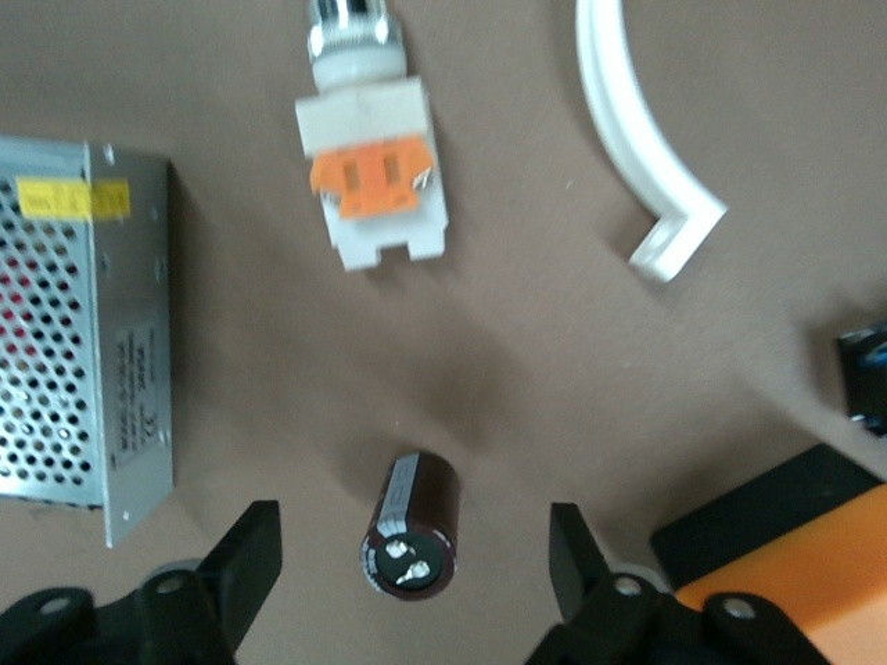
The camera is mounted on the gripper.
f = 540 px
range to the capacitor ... 159 millimetres
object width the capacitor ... 27 millimetres
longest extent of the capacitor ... 51 millimetres
